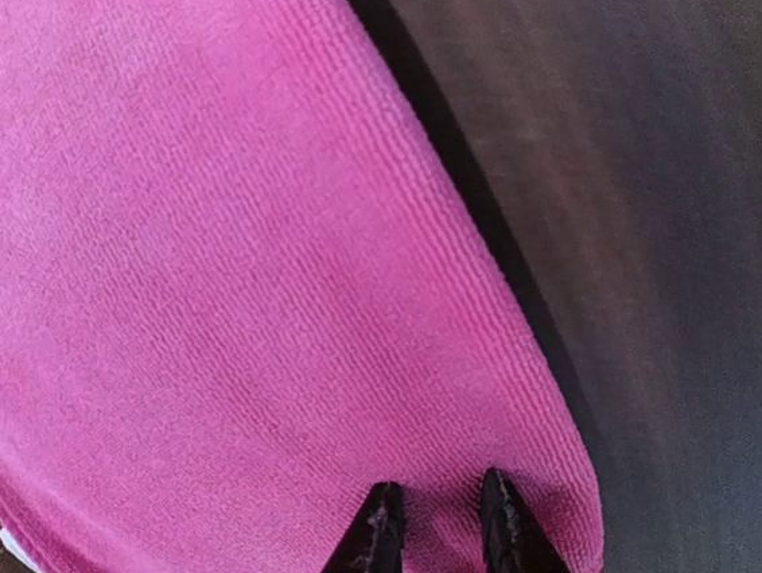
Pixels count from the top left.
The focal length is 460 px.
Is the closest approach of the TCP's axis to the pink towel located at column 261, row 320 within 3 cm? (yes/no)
No
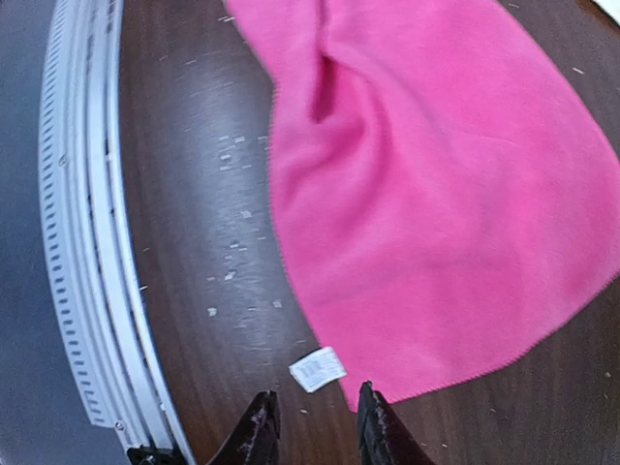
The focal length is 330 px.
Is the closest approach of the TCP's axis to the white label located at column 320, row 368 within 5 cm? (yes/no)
No
